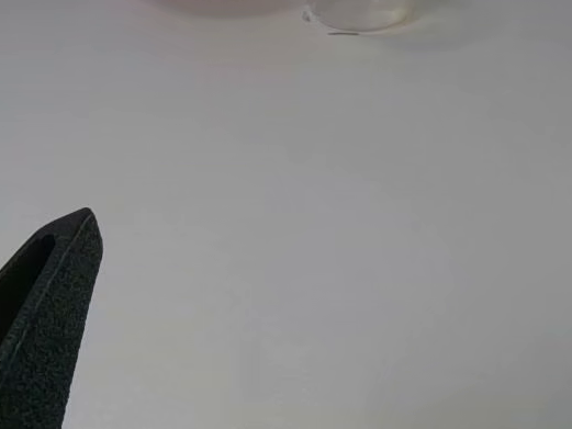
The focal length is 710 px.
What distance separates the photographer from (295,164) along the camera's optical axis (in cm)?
36.4

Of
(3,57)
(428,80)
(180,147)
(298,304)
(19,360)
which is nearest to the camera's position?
(19,360)

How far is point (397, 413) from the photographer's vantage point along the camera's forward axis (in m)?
0.249

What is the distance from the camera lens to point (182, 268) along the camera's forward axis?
313 mm

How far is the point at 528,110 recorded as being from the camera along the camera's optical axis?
38.5cm

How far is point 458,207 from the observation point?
330 millimetres

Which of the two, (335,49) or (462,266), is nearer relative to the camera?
(462,266)

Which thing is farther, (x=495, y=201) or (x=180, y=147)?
(x=180, y=147)

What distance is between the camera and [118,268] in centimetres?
31.6

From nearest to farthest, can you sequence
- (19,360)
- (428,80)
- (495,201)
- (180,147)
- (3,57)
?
1. (19,360)
2. (495,201)
3. (180,147)
4. (428,80)
5. (3,57)

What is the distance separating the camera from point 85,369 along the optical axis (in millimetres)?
275

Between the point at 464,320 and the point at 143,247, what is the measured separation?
0.146 metres

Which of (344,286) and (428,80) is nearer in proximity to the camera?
(344,286)

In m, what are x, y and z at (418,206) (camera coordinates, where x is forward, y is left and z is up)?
(0.332, -0.063, 0.003)

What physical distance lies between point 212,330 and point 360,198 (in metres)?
0.101

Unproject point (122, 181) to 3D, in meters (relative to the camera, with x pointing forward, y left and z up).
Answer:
(0.363, 0.081, 0.016)

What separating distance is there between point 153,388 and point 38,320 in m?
0.180

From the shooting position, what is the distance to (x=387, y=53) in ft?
1.439

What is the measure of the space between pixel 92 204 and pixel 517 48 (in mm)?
268

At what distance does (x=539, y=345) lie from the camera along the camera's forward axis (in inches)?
10.49

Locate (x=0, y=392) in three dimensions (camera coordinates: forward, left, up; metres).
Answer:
(0.083, 0.033, -0.021)

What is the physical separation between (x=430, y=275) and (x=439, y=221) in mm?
35
